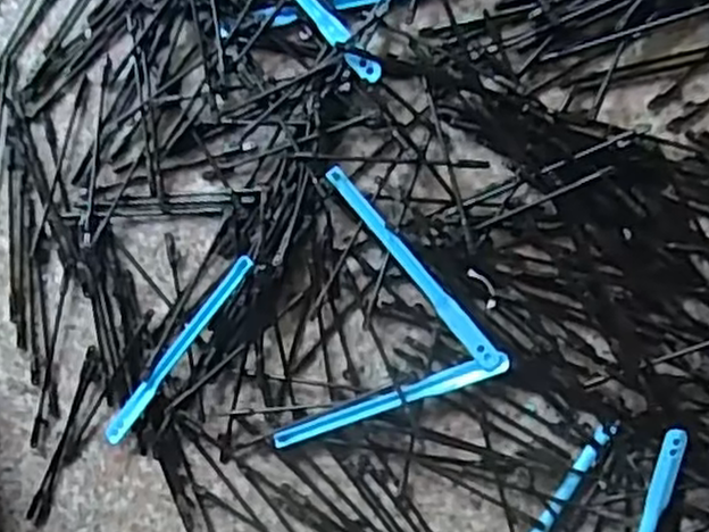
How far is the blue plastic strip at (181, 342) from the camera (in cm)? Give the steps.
Endpoints: (248, 256), (106, 441)
Actual size ≈ 14.0 cm
Size in pixels = sqrt((248 - 106)^2 + (441 - 256)^2) = 233 px
Focal length ≈ 810 px
Depth = focal length * actual size / size in pixels = 810 * 14.0 / 233 = 48.7 cm
